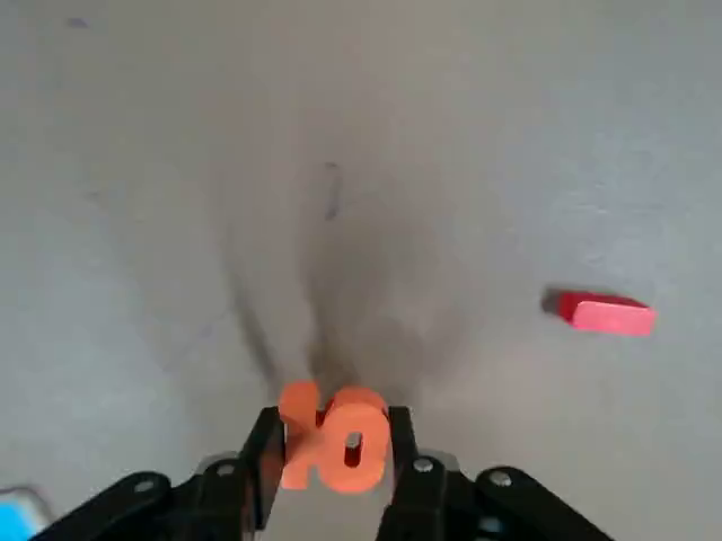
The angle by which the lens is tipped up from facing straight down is 16°.
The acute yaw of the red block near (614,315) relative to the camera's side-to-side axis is 9°.
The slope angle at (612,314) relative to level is 3°.
